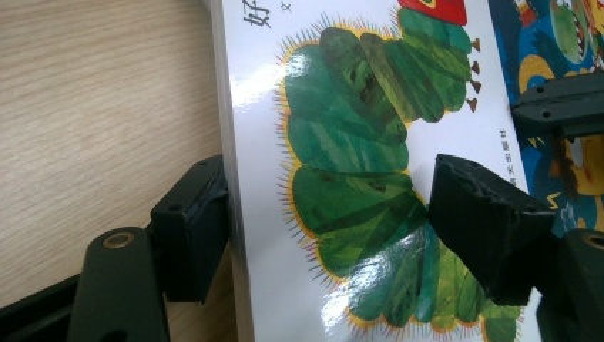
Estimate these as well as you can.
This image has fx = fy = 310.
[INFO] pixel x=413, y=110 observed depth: 104 mm
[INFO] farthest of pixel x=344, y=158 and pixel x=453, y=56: Pixel x=453, y=56
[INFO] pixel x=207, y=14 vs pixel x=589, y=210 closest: Pixel x=207, y=14
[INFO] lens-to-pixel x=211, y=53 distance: 124 mm
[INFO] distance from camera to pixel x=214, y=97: 122 mm
